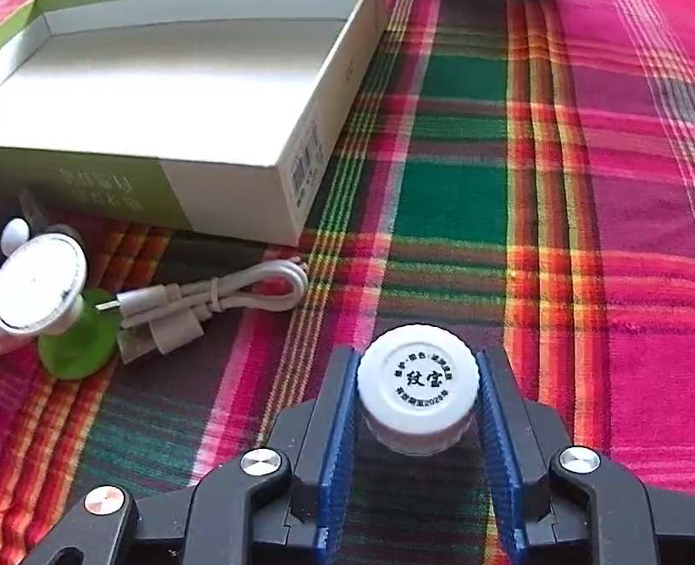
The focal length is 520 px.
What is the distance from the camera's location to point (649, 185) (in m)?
0.165

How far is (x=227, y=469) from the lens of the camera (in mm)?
78

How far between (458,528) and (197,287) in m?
0.097

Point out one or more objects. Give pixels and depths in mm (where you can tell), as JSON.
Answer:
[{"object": "coiled white cable", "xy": [214, 303]}, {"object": "round printed cap", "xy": [417, 392], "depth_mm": 110}]

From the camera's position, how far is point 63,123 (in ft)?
0.736

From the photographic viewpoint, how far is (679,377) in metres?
0.125

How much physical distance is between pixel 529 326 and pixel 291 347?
0.067m

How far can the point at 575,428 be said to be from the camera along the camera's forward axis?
123 millimetres

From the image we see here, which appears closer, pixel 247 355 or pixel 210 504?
pixel 210 504

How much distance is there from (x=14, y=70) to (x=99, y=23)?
2.61 inches

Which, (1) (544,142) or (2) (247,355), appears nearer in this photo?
(2) (247,355)

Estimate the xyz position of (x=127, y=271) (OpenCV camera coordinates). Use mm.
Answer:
(-76, -2, 169)

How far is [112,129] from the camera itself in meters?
0.215

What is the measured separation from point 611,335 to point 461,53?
152 millimetres

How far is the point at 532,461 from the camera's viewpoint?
0.075 m

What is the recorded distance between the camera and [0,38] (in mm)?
248

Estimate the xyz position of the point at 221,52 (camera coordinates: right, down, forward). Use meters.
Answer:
(-0.066, -0.113, 0.239)

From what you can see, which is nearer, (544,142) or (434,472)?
(434,472)
